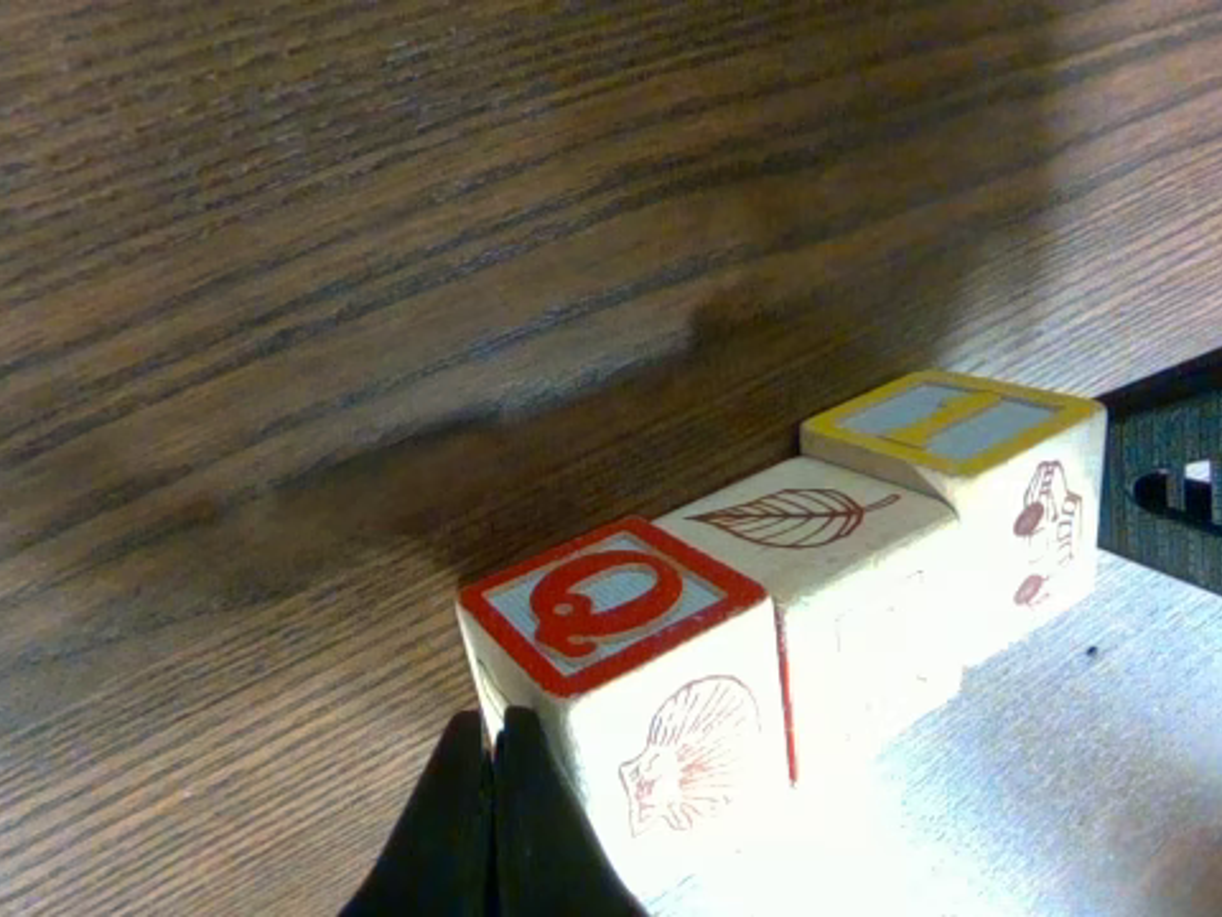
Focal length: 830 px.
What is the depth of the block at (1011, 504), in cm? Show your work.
True span ≈ 4.1 cm
Endpoints: (909, 374), (1082, 595)
Span in pixels = √((1082 − 909)² + (595 − 374)²) = 281 px
Distance = focal length × true span ÷ span in pixels = 830 × 4.1 ÷ 281 = 12.1 cm
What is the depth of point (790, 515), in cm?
11.2
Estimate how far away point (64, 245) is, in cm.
8.2
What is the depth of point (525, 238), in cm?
10.3
